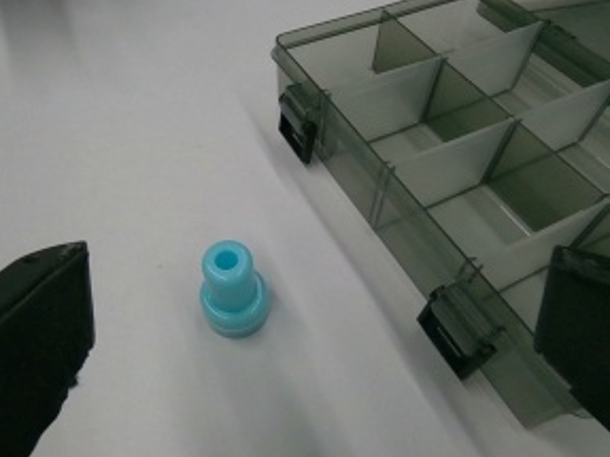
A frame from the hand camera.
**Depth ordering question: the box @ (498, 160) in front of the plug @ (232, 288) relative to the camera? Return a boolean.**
False

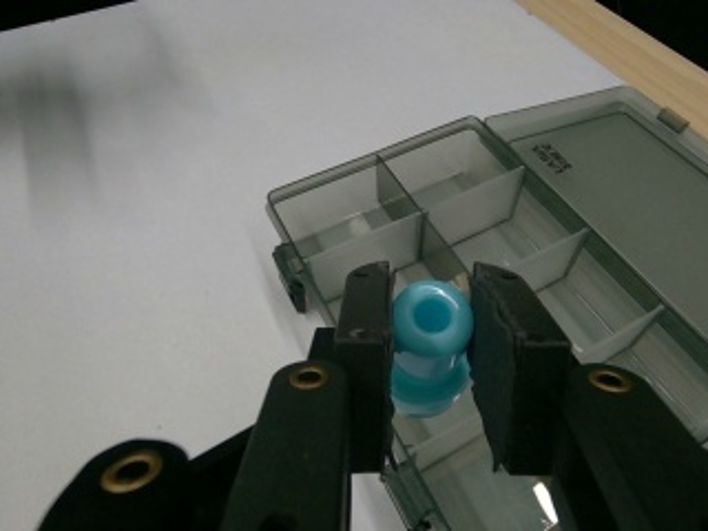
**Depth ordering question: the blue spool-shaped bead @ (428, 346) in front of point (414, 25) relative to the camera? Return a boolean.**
True

